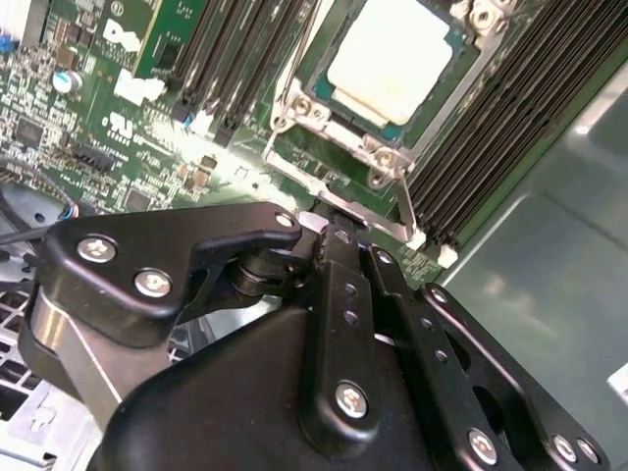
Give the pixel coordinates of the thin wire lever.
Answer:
[409, 204]

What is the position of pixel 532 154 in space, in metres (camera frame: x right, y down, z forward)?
(0.108, -0.039, 0.189)

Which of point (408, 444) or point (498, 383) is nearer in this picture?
point (408, 444)

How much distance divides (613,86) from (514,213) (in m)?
0.069

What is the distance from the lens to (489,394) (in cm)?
9.8

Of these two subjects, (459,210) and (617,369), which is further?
(459,210)

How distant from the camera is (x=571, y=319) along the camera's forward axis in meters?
0.139

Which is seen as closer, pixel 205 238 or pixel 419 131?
pixel 205 238

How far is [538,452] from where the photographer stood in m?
0.079

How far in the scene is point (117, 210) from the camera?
206mm

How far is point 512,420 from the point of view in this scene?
0.297ft

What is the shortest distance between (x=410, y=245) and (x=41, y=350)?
158mm

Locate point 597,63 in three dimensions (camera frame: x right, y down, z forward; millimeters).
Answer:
(127, -76, 171)

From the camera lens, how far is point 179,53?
162 millimetres

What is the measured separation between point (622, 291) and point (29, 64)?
253 mm

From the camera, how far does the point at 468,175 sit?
193mm

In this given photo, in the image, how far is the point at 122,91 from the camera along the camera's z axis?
17.8 cm

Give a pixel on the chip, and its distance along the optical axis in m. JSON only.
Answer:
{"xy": [392, 59], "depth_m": 0.164}

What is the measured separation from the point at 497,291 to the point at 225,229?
0.137 m
